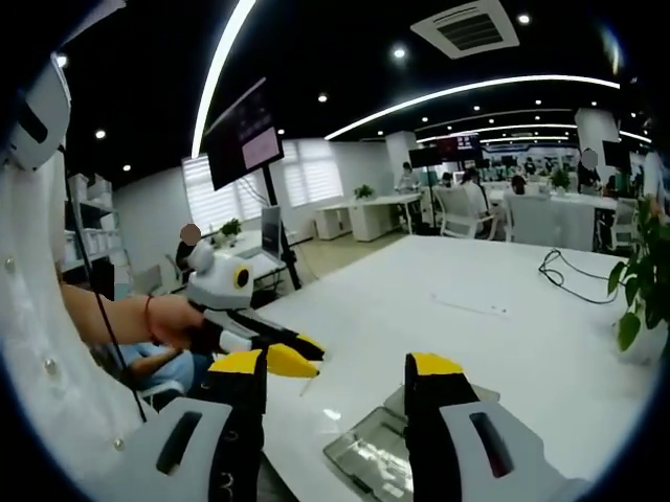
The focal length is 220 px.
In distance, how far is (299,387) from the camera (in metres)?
0.40

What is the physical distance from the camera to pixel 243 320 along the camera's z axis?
252 mm

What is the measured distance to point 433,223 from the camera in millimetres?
3750

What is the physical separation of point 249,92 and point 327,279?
0.87m

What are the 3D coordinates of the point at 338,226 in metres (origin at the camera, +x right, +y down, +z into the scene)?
(0.073, -0.691, 5.207)

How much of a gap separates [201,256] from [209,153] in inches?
45.01

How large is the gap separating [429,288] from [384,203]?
10.369 feet

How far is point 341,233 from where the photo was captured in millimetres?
5272

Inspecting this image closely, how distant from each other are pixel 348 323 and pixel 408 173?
13.434 feet

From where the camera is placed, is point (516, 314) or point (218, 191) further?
point (218, 191)

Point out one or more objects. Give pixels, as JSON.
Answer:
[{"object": "box", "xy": [382, 455]}]

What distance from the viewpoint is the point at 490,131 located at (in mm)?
4568

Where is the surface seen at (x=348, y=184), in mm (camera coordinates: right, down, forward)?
(352, -2001, 6004)

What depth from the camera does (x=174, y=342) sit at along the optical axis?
0.21 meters

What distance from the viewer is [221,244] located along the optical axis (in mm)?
2921

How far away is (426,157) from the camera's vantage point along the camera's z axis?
328.3 centimetres

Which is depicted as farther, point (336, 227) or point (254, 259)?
point (336, 227)

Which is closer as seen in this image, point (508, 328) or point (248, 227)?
point (508, 328)
